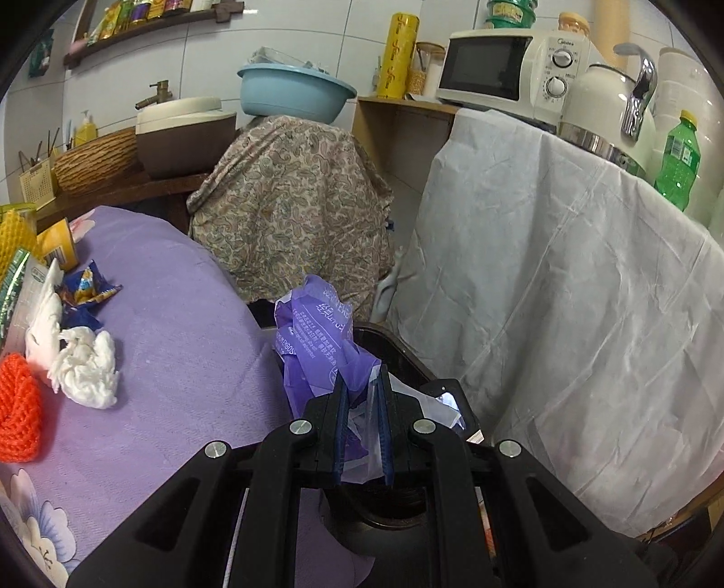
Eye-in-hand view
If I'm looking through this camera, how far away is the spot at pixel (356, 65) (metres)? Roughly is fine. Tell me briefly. The camera sees the spot at pixel (356, 65) at a depth of 0.78 metres.
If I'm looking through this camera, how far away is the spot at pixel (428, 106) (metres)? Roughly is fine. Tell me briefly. The camera sees the spot at pixel (428, 106) at a depth of 0.54 metres.
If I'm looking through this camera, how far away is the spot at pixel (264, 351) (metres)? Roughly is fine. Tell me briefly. The camera sees the spot at pixel (264, 351) at a depth of 0.20 metres.
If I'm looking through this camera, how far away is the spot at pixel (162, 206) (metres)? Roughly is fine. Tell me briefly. The camera sees the spot at pixel (162, 206) at a depth of 0.52 metres.
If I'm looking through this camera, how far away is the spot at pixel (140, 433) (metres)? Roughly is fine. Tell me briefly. The camera sees the spot at pixel (140, 433) at a depth of 0.12 metres.
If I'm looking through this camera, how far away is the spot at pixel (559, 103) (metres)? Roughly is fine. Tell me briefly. The camera sees the spot at pixel (559, 103) at a depth of 0.31 metres.
